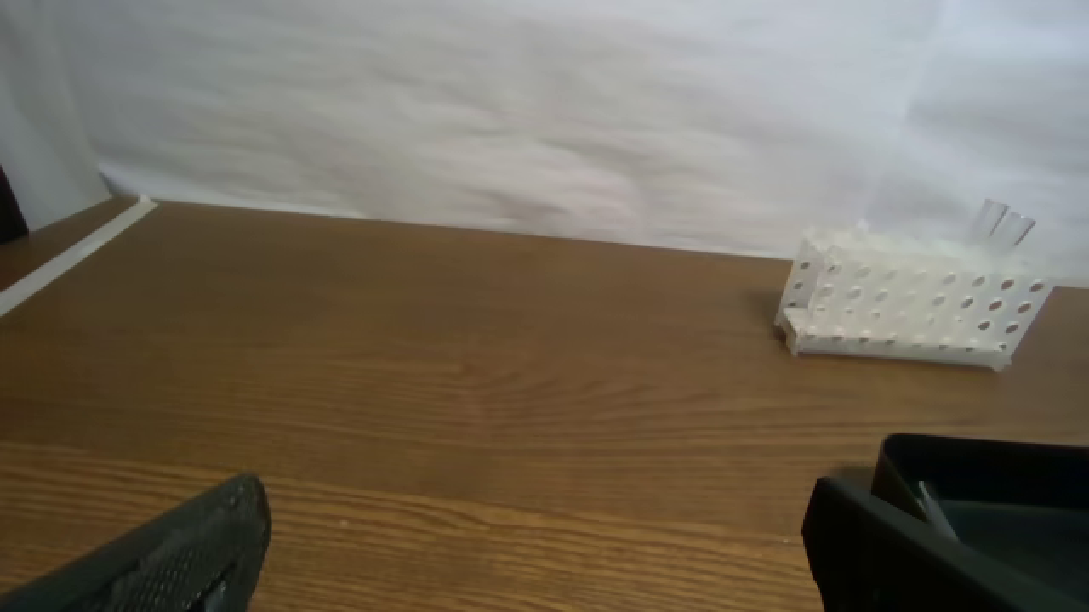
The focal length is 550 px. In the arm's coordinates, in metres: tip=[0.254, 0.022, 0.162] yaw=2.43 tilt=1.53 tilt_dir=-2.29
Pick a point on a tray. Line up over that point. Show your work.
Tray: pixel (1004, 485)
Where the gripper would land: below the picture
Error right in the picture: about 0.279 m
Error up in the picture: about 0.181 m
Picture right, in the arm's axes = (cos(yaw), sin(yaw)) = (cos(2.43), sin(2.43)) = (-0.757, 0.653)
Picture up, in the arm's axes = (-sin(yaw), cos(yaw)) = (-0.653, -0.757)
Move = error right * picture right + error up * picture up = 0.279 * (-0.757, 0.653) + 0.181 * (-0.653, -0.757) = (-0.329, 0.045) m
New position = tip + move = (0.254, 0.022) + (-0.329, 0.045) = (-0.075, 0.067) m
Distance to move = sqrt((-0.329)^2 + 0.045^2) = 0.332 m
Lined up already (within 0.02 m)? 0.332 >= 0.02, so no
